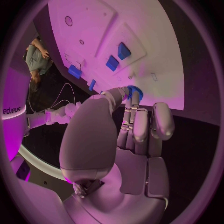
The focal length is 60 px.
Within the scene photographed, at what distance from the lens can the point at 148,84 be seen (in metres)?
0.14

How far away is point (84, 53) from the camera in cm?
14.3

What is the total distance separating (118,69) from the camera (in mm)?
141

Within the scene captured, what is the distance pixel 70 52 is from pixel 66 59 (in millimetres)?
38

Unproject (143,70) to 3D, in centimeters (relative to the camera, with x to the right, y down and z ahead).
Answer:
(6.6, -7.0, 11.4)

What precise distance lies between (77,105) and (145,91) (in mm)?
372

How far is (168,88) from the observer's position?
0.11 m

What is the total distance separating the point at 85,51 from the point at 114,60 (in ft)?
0.29

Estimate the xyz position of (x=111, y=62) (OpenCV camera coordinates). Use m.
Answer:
(-0.003, -0.080, 0.112)

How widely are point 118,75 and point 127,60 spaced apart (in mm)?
67

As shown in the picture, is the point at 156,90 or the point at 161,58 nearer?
the point at 161,58

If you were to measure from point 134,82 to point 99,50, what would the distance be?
0.11 meters

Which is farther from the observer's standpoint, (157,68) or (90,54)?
(90,54)

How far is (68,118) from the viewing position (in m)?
0.35

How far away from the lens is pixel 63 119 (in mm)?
348

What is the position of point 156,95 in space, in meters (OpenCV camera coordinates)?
(0.123, -0.037, 0.152)

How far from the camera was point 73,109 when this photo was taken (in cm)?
35.2

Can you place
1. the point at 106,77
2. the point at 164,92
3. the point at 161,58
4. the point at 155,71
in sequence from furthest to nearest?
the point at 106,77
the point at 164,92
the point at 155,71
the point at 161,58

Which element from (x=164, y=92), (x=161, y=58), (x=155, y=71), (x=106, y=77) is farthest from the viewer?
(x=106, y=77)

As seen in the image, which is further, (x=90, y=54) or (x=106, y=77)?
(x=106, y=77)

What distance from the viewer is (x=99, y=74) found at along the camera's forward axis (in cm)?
20.9

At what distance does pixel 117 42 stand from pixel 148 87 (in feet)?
0.38

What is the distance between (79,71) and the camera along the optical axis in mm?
234
